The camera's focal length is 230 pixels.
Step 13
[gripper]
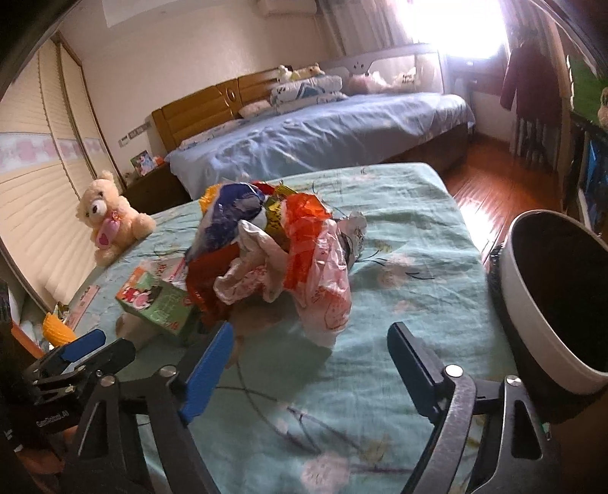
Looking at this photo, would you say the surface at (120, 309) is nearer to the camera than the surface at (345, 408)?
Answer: no
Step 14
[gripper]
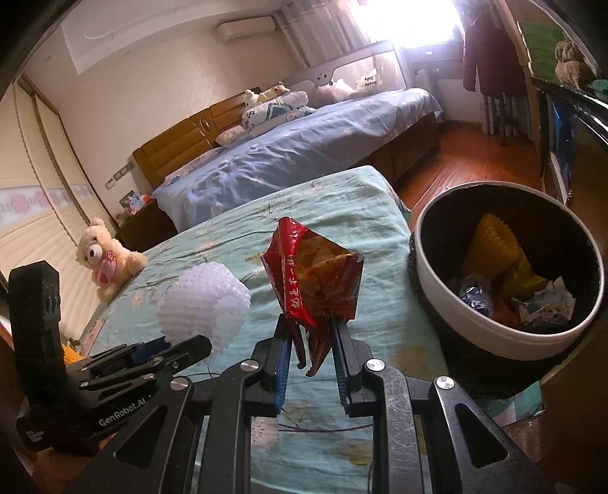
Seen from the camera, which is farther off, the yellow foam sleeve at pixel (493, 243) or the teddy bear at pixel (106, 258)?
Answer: the teddy bear
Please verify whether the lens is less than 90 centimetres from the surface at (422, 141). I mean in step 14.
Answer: no
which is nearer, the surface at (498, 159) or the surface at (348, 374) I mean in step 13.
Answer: the surface at (348, 374)
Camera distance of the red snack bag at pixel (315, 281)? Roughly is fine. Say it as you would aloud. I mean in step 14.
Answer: eleven centimetres
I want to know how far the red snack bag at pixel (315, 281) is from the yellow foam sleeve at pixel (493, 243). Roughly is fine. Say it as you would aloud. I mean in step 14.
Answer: twenty-one centimetres
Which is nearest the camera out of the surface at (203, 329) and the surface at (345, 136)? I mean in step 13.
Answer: the surface at (203, 329)
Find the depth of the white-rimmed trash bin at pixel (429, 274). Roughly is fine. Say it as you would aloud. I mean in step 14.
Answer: fifteen centimetres
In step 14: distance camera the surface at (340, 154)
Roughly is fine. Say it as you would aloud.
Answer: eighty-three centimetres
